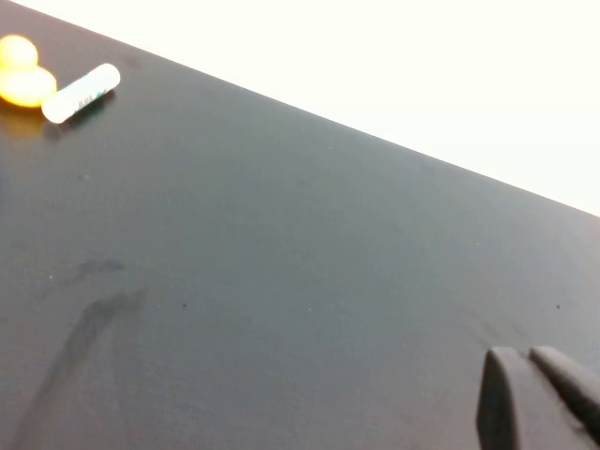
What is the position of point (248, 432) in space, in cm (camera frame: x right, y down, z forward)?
(-2.2, 10.2, 28.8)

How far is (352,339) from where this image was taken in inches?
14.12

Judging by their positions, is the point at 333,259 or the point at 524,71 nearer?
the point at 333,259

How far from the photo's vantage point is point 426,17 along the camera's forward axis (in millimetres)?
573

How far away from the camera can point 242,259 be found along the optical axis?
377 millimetres

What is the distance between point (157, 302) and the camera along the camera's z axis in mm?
327

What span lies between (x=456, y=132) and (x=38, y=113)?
17.37 inches

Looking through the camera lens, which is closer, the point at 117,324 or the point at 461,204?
the point at 117,324

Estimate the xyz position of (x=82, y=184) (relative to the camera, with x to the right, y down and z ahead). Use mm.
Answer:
(-139, -32, 378)

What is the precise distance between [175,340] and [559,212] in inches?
17.31

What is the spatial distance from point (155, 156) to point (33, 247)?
0.129 meters

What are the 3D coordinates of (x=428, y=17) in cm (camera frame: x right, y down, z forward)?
(13.7, -21.5, 57.3)

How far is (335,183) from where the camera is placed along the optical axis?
1.595ft

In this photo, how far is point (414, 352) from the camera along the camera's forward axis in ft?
1.214

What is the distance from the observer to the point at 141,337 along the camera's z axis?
30.7cm

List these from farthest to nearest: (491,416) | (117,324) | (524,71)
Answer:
1. (524,71)
2. (117,324)
3. (491,416)

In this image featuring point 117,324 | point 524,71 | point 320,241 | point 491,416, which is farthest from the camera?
point 524,71

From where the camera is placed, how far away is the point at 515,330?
1.384ft

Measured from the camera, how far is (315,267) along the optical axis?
15.62 inches

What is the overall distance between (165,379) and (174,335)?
28mm

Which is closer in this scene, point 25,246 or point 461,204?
point 25,246

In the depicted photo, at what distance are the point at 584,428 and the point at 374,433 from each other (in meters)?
0.241

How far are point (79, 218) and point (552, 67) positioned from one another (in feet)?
1.642
